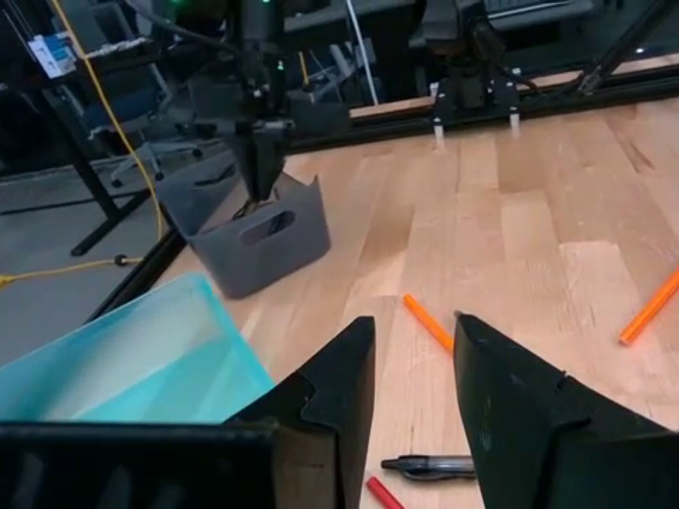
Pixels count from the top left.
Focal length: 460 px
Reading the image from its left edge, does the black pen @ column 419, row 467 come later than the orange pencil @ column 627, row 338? No.
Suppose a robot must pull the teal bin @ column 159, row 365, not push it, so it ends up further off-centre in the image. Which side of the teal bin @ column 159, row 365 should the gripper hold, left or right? Left.
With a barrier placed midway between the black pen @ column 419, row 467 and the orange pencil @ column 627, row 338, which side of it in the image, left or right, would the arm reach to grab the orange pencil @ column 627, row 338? Right.
